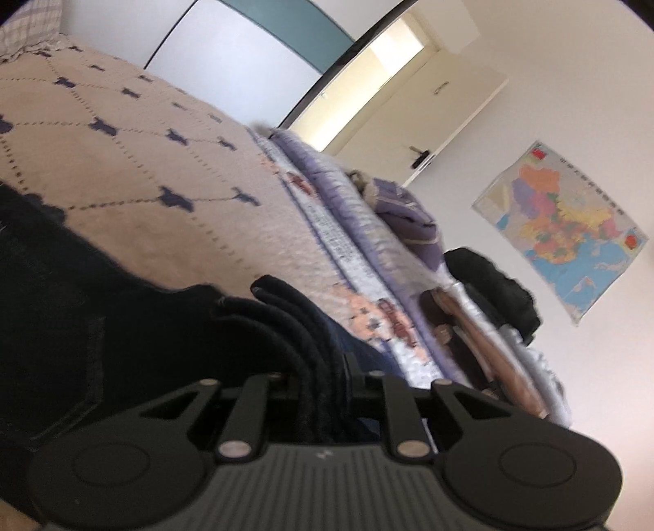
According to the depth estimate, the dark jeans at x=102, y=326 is 15.6 centimetres from the camera.
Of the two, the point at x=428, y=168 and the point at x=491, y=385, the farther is the point at x=428, y=168.
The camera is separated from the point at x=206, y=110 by 88.0 centimetres.
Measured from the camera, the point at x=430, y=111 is 197.8 centimetres away.
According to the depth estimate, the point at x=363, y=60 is 207.6 centimetres from the camera.
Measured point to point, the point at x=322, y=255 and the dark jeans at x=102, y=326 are 47.4 centimetres apart.
